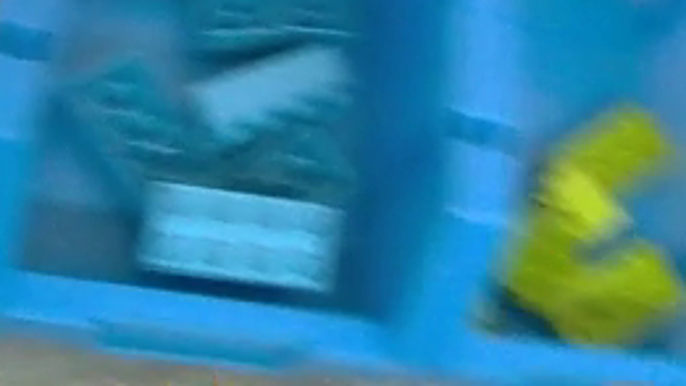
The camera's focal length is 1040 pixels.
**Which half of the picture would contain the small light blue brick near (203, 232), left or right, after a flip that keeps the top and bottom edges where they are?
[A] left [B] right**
[B]

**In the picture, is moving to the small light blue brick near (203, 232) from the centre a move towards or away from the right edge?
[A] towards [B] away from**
[B]

